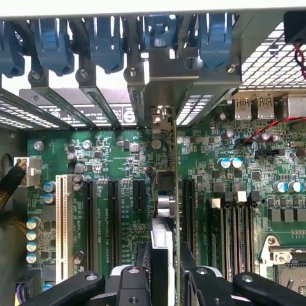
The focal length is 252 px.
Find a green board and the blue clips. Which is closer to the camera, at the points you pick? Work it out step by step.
Green board: at (98, 153), depth ~ 21.4 cm
Blue clips: at (54, 45), depth ~ 8.9 cm
Comparison: 8.9 < 21.4
Closer to the camera: blue clips
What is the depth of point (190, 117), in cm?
17.3
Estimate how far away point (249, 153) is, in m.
0.211
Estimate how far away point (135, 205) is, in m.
0.205
